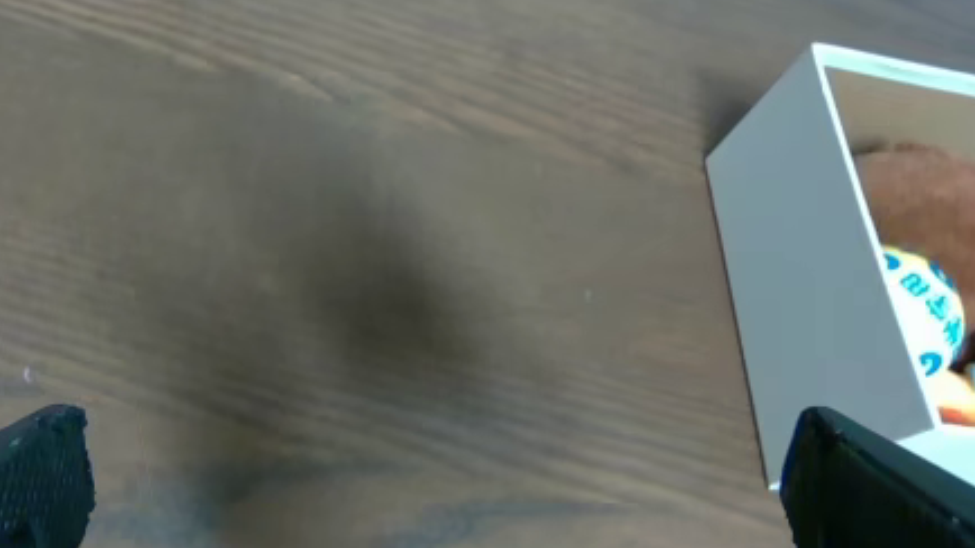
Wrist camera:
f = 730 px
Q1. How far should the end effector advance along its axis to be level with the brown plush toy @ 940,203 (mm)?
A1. 224 millimetres

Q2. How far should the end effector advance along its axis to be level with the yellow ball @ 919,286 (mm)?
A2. 184 millimetres

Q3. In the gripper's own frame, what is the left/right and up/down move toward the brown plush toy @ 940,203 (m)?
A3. 0.233 metres to the right, then 0.079 metres down

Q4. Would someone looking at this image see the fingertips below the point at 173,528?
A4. No

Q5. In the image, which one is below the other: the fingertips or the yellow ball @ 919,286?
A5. The fingertips

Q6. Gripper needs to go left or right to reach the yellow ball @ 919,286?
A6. Right

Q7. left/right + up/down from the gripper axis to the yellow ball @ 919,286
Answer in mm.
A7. 205 millimetres to the right, then 97 millimetres down

